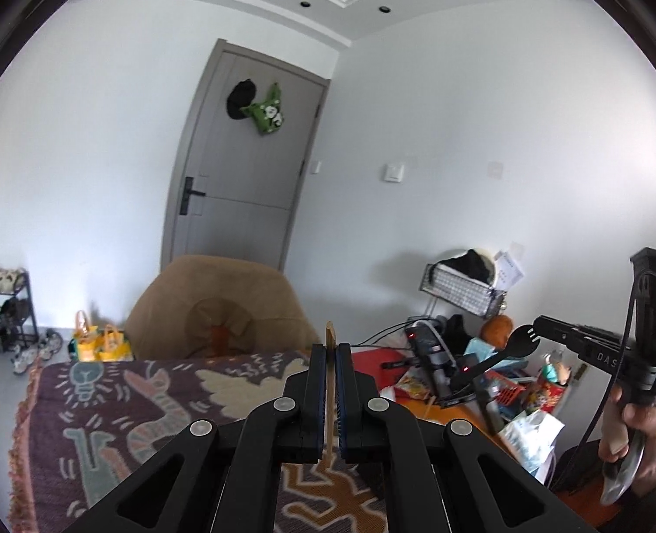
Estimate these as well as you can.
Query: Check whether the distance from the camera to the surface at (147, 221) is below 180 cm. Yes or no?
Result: yes
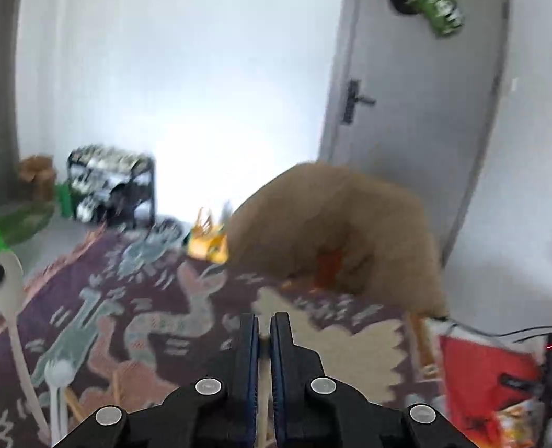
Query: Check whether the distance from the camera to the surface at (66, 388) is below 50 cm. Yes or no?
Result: yes
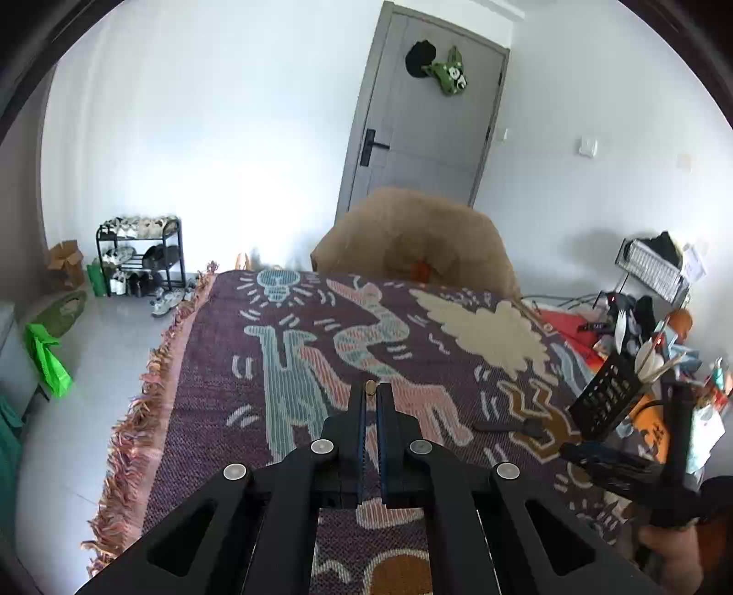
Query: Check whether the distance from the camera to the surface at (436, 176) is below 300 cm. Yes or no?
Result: yes
